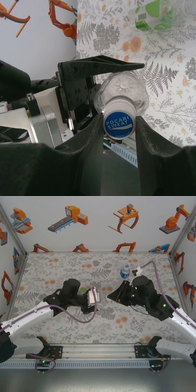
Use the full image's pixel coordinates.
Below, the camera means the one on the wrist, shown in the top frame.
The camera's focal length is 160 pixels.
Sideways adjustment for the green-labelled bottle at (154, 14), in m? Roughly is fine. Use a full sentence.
Laterally, the green-labelled bottle at (154, 14) lies away from the gripper tips by 0.07 m to the right.
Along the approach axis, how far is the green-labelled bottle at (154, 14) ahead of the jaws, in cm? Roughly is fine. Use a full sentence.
Projected onto the approach axis, the distance from the fingertips to the green-labelled bottle at (154, 14) comes to 30 cm.
